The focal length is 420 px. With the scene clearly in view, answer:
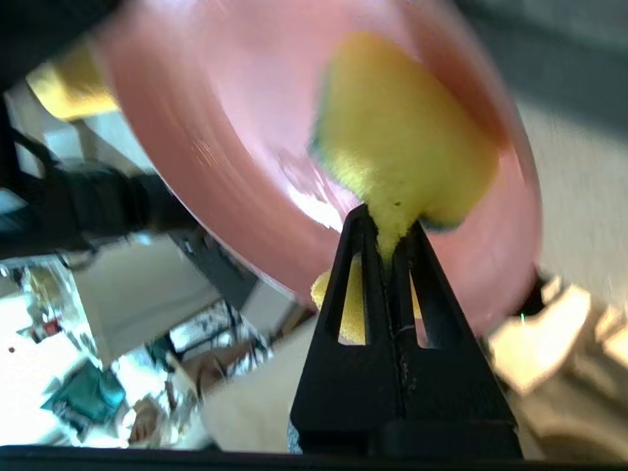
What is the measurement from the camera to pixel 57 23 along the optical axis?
0.160 meters

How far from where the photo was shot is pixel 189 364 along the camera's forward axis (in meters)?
2.037

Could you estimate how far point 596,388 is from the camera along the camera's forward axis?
1181 millimetres

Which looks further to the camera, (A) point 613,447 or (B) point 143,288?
(B) point 143,288

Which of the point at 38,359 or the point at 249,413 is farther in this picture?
the point at 38,359

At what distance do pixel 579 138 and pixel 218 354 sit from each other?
2.269 m

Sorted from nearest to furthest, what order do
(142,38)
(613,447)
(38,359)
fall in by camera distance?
(142,38), (613,447), (38,359)

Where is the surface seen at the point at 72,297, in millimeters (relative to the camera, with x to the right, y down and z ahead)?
(-801, 206, 1445)

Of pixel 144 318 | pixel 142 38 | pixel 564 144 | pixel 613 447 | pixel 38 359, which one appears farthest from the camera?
pixel 38 359

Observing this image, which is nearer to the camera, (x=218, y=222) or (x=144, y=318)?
(x=218, y=222)

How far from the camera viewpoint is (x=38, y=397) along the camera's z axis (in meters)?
3.706

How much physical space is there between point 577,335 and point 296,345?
33.90 inches

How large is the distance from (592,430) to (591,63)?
1.133 m

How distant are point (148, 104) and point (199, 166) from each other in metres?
0.045

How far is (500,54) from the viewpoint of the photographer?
38.1 centimetres

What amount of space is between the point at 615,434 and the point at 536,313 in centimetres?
45.3

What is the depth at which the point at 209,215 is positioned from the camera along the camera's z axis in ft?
0.855

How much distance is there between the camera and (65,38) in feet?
0.530

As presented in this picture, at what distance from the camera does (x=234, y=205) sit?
0.866ft

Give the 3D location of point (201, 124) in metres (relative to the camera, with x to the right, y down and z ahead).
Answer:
(-0.063, -0.062, 0.240)

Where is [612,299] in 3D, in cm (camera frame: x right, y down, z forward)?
(19.4, 4.2, 26.1)

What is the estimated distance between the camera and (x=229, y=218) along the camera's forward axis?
0.264 metres

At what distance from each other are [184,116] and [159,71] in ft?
0.089
